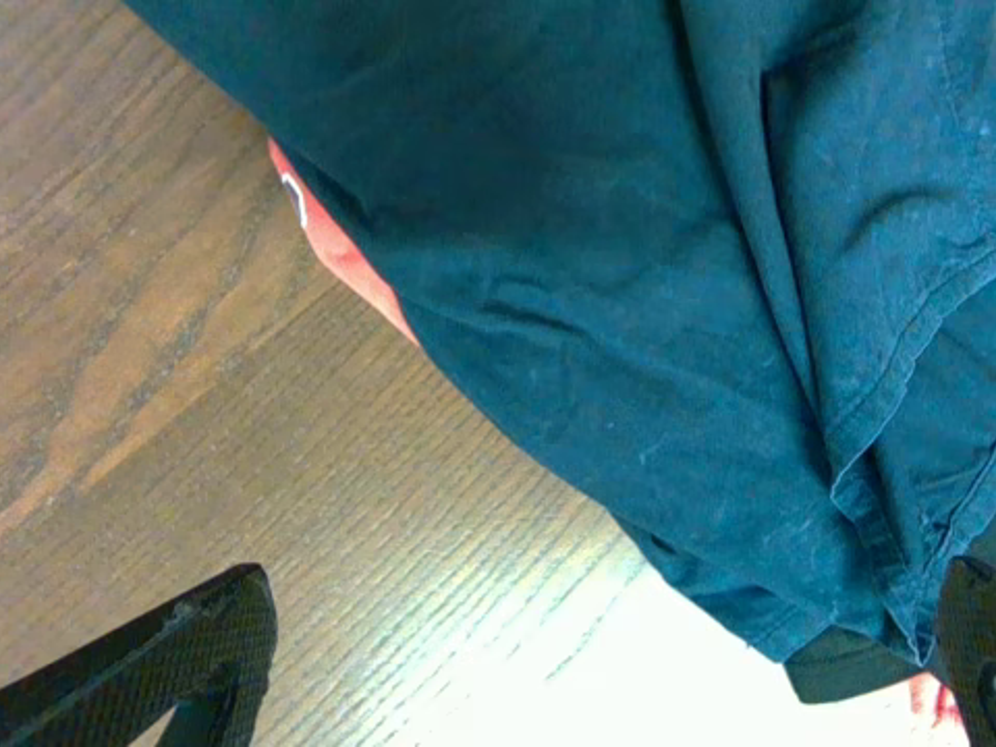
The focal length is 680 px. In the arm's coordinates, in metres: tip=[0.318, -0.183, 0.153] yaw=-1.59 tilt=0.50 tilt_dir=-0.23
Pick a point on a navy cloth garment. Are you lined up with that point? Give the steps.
Navy cloth garment: at (745, 225)
Going straight down, the gripper lands at: (554, 488)
Gap right in the picture: about 0.058 m
Gap up in the picture: about 0.089 m
Picture right, in the arm's axes = (cos(yaw), sin(yaw)) = (cos(-1.59), sin(-1.59)) = (-0.019, -1.000)
Picture up, in the arm's axes = (-sin(yaw), cos(yaw)) = (1.000, -0.019)
Move = gap right * picture right + gap up * picture up = 0.058 * (-0.019, -1.000) + 0.089 * (1.000, -0.019) = (0.088, -0.060) m
Target = tip + move = (0.318, -0.183) + (0.088, -0.060) = (0.406, -0.243) m
Distance to move = sqrt(0.088^2 + (-0.060)^2) = 0.107 m
Lined up (within 0.02 m)? 0.107 >= 0.02, so no
